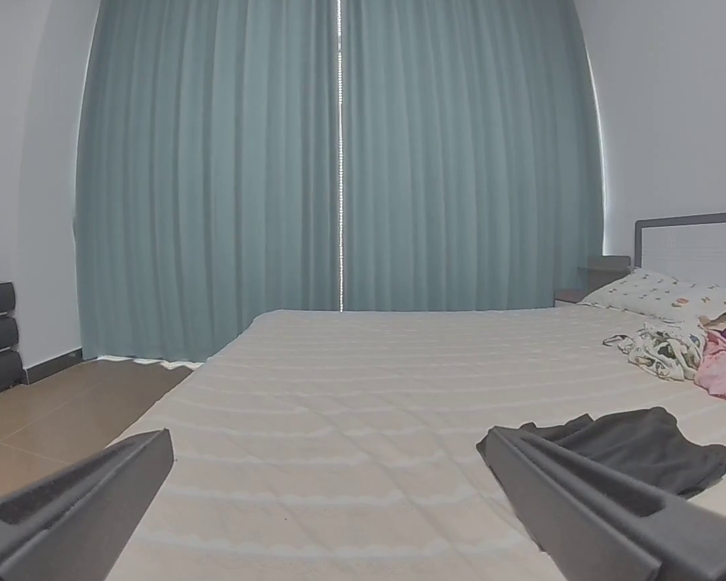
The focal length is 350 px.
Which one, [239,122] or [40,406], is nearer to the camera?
[40,406]

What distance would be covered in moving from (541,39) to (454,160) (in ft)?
3.665

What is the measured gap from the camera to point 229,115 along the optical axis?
173.6 cm

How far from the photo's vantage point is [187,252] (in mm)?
1811

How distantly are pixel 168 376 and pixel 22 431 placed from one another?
85.2 cm

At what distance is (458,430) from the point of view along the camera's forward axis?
0.517 m

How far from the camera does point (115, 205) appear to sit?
172.4cm

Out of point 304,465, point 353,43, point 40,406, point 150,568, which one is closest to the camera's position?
point 150,568

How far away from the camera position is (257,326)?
1246 millimetres

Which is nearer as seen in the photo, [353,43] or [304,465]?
[304,465]

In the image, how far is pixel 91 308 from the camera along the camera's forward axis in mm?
1777

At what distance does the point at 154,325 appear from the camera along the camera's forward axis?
72.70 inches

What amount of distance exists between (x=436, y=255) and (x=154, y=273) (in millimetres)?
1632

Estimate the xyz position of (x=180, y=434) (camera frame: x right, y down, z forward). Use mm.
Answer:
(-265, 217, 453)

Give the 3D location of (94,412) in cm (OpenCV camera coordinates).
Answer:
(-113.8, 55.1, 119.8)

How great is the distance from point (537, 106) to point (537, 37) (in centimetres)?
50.9

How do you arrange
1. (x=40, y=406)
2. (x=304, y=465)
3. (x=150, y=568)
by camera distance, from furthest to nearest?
1. (x=40, y=406)
2. (x=304, y=465)
3. (x=150, y=568)

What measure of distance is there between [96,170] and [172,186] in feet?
1.820

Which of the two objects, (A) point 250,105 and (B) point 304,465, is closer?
(B) point 304,465

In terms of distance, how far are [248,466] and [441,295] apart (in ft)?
5.517

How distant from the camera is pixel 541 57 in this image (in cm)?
184.0

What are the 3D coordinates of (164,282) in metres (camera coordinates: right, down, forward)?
(-1.149, -0.036, 1.819)

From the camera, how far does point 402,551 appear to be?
11.09 inches
